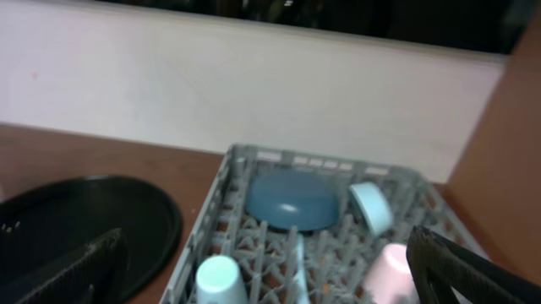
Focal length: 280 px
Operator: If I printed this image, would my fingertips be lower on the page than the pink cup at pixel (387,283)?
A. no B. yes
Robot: A
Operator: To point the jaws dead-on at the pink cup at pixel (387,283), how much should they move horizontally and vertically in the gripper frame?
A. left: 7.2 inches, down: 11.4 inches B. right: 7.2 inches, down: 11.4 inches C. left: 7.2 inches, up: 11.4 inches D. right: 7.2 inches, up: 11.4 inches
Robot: B
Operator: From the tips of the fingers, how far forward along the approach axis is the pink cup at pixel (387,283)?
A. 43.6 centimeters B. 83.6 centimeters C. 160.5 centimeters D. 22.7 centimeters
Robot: D
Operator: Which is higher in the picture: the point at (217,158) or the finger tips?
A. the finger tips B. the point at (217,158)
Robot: B
